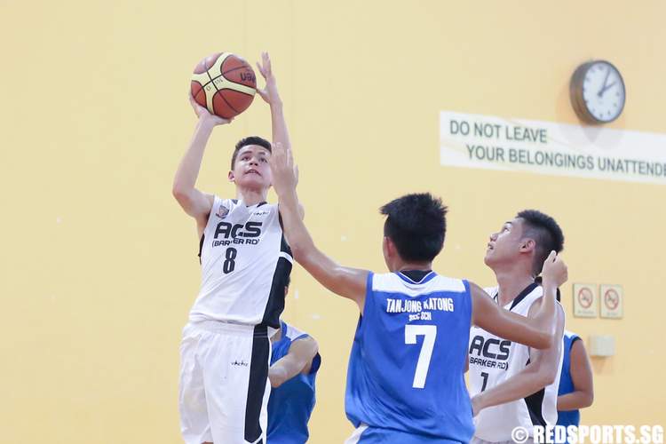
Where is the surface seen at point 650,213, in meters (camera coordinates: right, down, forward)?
(2.55, -0.07, 15.81)

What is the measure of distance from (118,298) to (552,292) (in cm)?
583

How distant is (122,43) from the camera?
12.7 m

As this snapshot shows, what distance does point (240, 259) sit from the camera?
8758mm

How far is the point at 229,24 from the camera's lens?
43.5 feet

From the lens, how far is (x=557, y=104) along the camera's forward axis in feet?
50.5

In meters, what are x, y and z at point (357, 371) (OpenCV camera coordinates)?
(0.08, 0.48, 6.29)

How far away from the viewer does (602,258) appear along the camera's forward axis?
15328 mm

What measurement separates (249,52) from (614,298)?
12.5 feet

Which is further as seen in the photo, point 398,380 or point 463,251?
point 463,251

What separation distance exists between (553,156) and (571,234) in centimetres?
63

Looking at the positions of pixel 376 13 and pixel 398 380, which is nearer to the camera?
pixel 398 380

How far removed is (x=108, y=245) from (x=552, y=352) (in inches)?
215

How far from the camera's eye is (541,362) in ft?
24.2

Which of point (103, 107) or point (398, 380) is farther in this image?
point (103, 107)

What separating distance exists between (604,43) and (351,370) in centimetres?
983

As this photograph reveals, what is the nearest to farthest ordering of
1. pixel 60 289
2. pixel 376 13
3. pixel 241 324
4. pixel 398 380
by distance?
1. pixel 398 380
2. pixel 241 324
3. pixel 60 289
4. pixel 376 13

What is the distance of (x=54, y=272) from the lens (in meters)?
12.1

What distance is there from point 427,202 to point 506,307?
75.8 inches

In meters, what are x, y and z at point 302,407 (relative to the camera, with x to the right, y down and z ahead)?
(-0.14, 0.87, 9.28)

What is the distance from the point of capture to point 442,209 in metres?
6.45

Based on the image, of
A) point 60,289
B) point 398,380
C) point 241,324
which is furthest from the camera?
point 60,289

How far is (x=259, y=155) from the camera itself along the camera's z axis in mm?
9195
